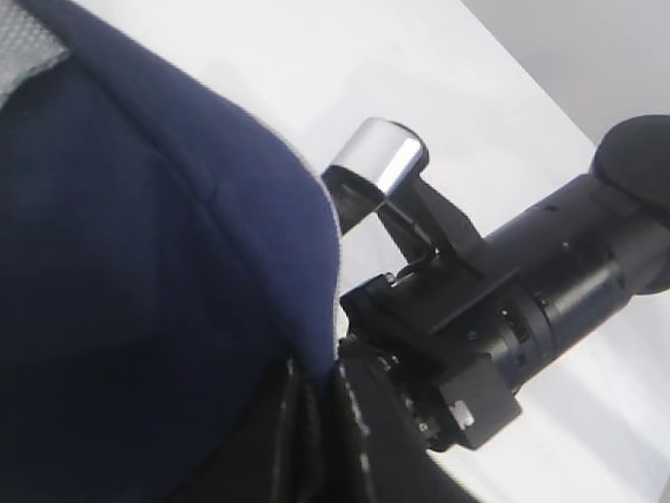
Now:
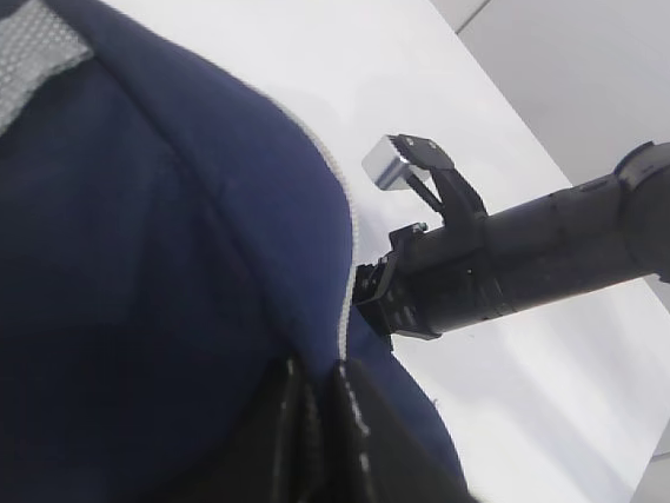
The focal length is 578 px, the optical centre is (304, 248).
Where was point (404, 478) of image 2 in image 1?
on the gripper
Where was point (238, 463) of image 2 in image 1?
on the gripper
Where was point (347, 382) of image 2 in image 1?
on the gripper
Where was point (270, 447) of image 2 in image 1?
on the gripper
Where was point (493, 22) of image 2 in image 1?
out of view
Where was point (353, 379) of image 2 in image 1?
on the gripper
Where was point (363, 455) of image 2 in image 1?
on the gripper
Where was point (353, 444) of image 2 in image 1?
on the gripper
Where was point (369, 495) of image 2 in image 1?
on the gripper
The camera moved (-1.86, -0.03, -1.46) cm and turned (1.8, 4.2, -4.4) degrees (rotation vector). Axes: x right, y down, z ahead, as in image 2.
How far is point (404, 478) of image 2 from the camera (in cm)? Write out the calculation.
Same point in image 1: it moves with the camera, so can't triangulate
Depth: about 7.6 cm
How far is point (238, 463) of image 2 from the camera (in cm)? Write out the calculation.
Same point in image 1: it moves with the camera, so can't triangulate
Depth: about 7.9 cm
